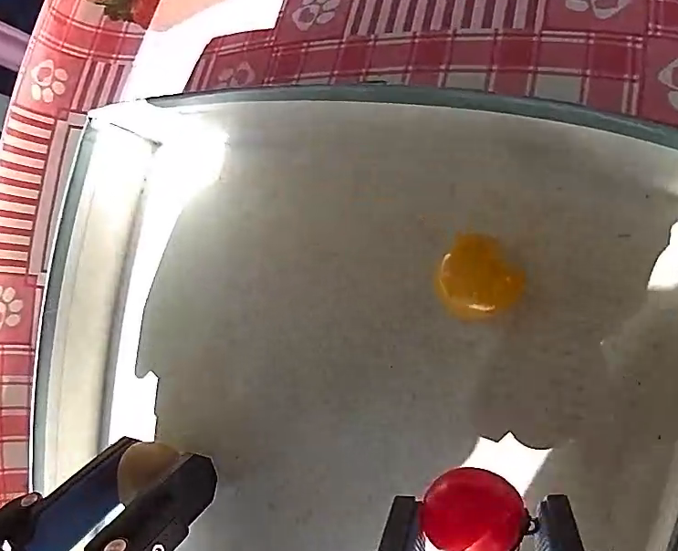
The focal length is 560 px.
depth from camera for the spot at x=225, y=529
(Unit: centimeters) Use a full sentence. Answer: The distance from the camera to the spot at x=225, y=529 is 17.3 centimeters.
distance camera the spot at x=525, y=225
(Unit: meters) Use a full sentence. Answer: The range from the camera to the spot at x=525, y=225 is 0.137 meters.
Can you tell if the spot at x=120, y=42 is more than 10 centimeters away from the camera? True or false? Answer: true
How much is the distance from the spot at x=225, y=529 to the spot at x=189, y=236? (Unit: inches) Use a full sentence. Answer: The actual distance between the spot at x=225, y=529 and the spot at x=189, y=236 is close to 4.0 inches.
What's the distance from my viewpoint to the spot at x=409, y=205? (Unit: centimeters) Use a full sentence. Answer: Seen from the camera, the spot at x=409, y=205 lies at a depth of 15.4 centimeters.
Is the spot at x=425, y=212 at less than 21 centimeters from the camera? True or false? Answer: true
